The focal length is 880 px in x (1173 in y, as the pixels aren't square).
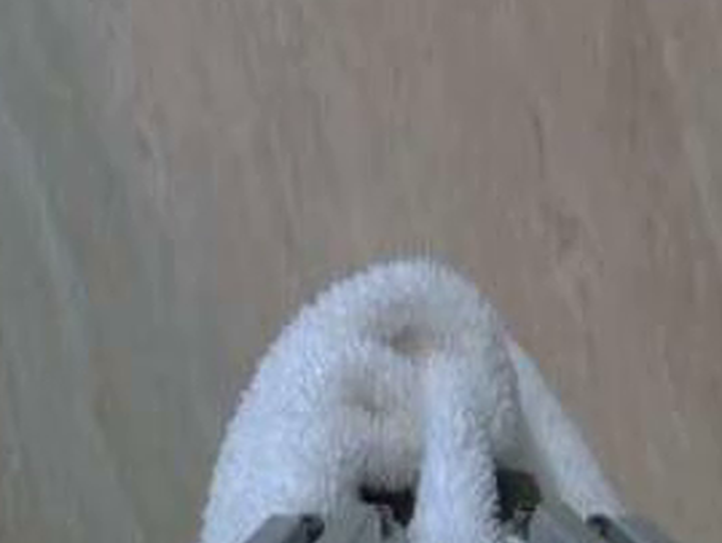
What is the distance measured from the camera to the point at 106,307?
15.05 inches

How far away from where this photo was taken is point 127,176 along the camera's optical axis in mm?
379

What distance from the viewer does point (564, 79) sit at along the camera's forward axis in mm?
383

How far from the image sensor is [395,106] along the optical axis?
38.1 cm

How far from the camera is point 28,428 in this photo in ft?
1.263

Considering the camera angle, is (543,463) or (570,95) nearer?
(543,463)

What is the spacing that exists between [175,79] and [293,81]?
2.00 inches

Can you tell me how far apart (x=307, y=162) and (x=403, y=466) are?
0.220m

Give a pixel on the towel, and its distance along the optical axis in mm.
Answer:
[403, 412], 176 mm

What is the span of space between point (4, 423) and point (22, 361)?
0.022 m

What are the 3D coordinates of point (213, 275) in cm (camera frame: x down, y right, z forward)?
(0.1, -6.4, 38.3)

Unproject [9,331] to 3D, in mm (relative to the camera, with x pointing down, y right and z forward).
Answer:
(19, -151, 382)

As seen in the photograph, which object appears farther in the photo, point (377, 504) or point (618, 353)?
point (618, 353)

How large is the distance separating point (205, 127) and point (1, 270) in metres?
0.098

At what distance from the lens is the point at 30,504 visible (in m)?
0.388

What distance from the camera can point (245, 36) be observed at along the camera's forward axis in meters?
0.377

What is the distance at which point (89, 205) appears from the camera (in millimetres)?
379

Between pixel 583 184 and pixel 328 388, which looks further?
pixel 583 184
